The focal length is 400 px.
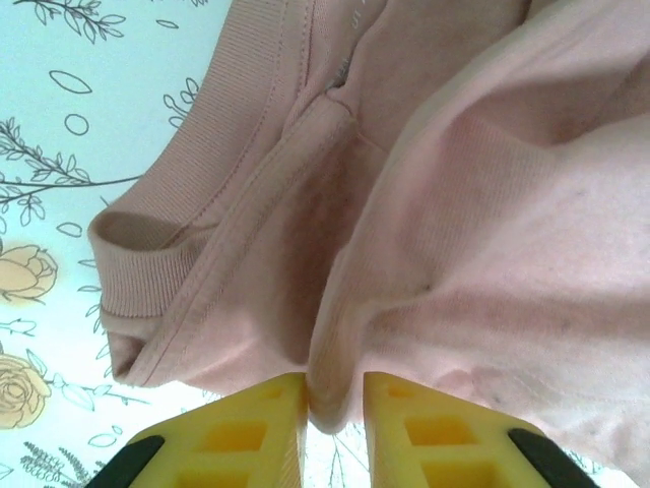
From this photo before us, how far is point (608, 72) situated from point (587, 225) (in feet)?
0.137

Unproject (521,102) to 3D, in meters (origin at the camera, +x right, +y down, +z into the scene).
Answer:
(0.052, -0.039, 0.106)

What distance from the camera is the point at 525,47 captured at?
97mm

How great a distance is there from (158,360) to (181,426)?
4.7cm

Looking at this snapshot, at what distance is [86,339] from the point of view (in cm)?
12.3

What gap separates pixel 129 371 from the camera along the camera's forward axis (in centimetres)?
11.2

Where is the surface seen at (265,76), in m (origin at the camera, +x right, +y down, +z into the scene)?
(-0.017, -0.046, 0.108)

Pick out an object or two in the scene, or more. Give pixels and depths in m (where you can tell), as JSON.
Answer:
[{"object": "ribbed band", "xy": [152, 290]}, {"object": "pink t-shirt", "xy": [457, 254], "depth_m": 0.104}]

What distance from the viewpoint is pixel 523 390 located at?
0.123 meters

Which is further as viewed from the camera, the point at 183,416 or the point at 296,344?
the point at 296,344

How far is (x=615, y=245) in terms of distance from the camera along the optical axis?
0.360 feet

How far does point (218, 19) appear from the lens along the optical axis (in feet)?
0.359

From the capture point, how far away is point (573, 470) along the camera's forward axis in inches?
2.12

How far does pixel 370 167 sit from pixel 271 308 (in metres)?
0.049

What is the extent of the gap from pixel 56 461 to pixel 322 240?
0.115 metres

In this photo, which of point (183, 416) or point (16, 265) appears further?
point (16, 265)

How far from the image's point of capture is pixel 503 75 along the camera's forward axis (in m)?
0.100
